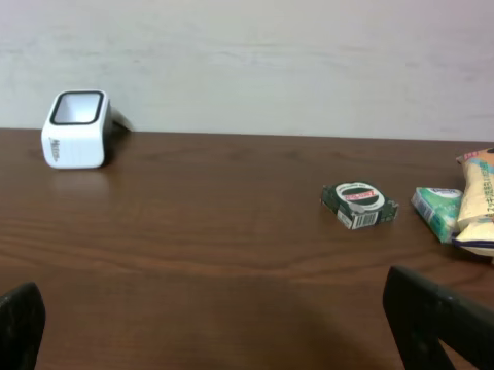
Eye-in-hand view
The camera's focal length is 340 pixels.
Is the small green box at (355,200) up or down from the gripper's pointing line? down
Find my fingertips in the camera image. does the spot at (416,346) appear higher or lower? lower
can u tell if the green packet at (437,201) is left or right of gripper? right
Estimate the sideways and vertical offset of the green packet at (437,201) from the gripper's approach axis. 10.4 inches right, then 4.1 inches down
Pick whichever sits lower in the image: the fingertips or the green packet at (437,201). the fingertips
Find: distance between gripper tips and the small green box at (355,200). 13.4 inches
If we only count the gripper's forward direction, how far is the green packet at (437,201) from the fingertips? 10.5 inches
